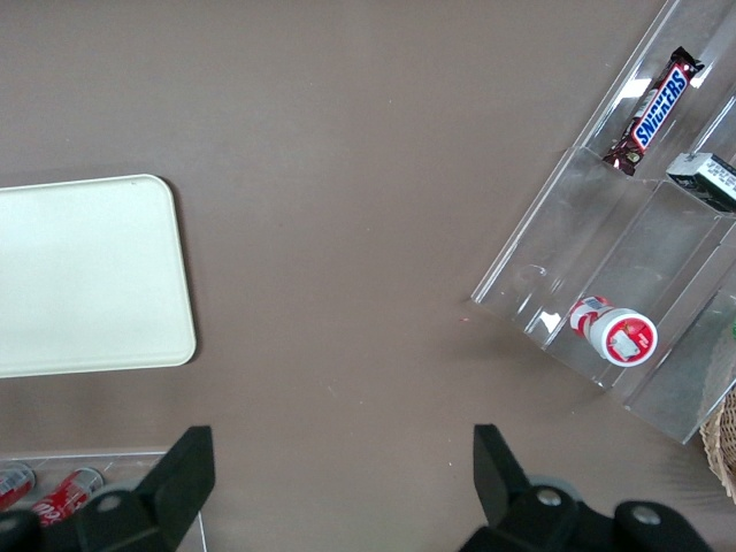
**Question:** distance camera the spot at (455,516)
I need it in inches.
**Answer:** Close to 25.8 inches.

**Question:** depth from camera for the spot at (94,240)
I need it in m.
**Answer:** 0.611 metres from the camera.

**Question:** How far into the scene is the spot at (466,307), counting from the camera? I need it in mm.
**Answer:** The depth is 601 millimetres.

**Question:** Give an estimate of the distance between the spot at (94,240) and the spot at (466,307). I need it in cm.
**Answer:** The distance is about 50.1 centimetres.

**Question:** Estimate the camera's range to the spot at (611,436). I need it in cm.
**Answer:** Its depth is about 62.0 centimetres.

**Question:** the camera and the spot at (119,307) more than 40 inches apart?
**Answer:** no

